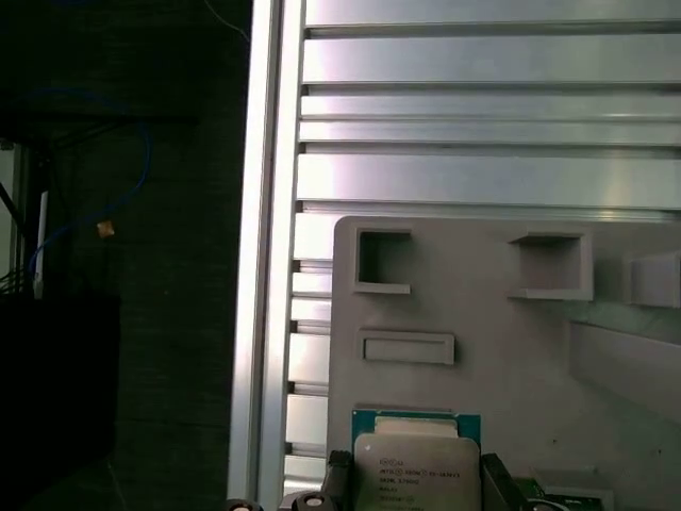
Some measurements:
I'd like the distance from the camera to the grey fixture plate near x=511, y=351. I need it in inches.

about 10 in

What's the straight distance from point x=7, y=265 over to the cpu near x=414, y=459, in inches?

about 48 in

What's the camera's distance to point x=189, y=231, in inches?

about 43 in

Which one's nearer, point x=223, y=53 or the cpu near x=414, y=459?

the cpu near x=414, y=459

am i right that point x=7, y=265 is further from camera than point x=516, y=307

yes

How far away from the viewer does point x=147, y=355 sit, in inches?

about 43 in

